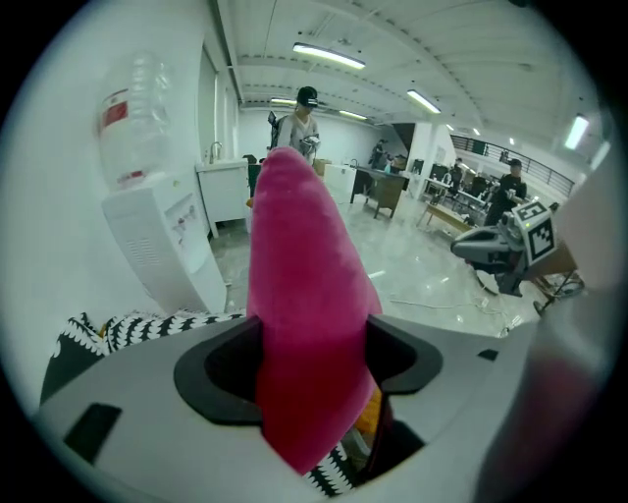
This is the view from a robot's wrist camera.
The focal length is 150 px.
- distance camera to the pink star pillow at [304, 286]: 7.8cm
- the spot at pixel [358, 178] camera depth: 253.2cm
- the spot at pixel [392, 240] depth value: 174.9cm
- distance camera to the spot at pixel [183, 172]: 87.2cm
